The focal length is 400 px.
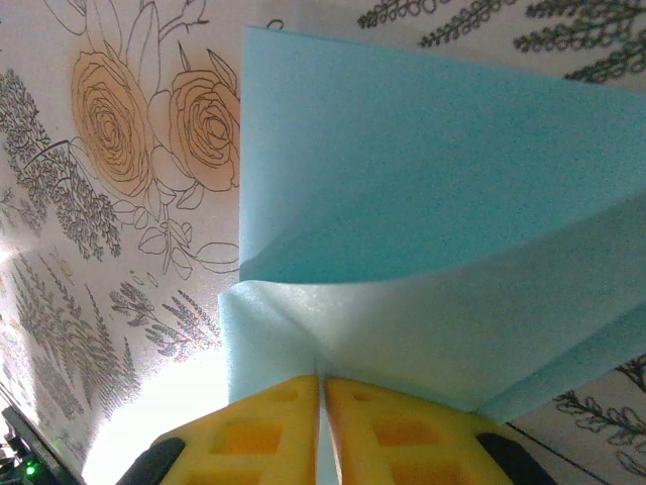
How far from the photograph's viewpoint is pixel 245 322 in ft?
0.340

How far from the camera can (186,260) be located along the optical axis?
109 millimetres

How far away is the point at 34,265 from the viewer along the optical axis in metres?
0.194

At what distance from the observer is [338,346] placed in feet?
0.287

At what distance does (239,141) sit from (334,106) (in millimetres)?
22

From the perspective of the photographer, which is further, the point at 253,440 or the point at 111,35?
the point at 111,35

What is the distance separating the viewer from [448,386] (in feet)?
0.241

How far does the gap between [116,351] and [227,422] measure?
0.411 ft

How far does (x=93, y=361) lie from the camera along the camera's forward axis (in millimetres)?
194

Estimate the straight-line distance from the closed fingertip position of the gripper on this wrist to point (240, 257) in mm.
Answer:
39

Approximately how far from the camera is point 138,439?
195mm

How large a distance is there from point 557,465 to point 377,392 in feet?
0.106

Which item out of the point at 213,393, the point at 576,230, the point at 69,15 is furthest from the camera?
the point at 213,393

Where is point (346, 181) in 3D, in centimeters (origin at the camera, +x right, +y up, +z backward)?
(0.4, 1.1, -7.4)

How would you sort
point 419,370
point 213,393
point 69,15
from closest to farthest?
point 419,370
point 69,15
point 213,393

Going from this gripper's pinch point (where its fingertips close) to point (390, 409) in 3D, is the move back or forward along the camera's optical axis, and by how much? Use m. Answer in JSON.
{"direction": "back", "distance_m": 0.021}

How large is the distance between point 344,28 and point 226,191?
0.044 m

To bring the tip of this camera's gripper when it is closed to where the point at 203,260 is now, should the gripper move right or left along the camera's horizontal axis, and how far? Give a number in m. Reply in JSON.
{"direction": "left", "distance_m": 0.034}

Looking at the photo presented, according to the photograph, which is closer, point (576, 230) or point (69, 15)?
point (576, 230)

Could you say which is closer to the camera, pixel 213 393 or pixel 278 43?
pixel 278 43

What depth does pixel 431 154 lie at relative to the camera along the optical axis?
0.207 feet

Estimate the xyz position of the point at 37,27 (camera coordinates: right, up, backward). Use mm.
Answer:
(-82, 61, -111)

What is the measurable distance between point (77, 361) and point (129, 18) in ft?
0.627

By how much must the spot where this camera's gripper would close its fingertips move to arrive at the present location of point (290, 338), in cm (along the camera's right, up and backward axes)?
(-1.0, 1.2, -0.3)

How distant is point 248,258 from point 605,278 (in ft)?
0.224

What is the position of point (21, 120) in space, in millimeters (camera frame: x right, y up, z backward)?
(-110, 44, -141)

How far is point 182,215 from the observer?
4.03 inches
